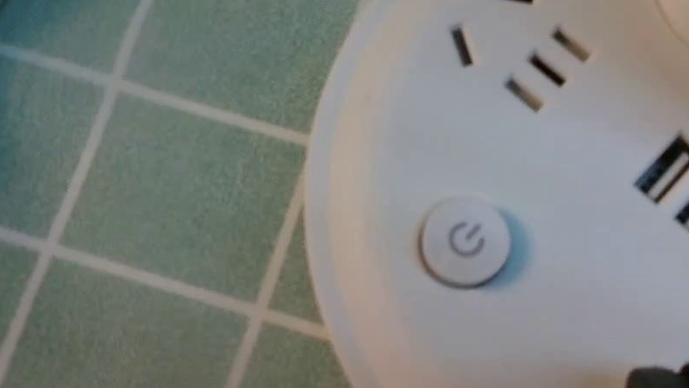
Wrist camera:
round power button position in the image:
466,241
camera range to the spot at 604,250:
129 millimetres
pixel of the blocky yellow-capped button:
No blocky yellow-capped button in this image
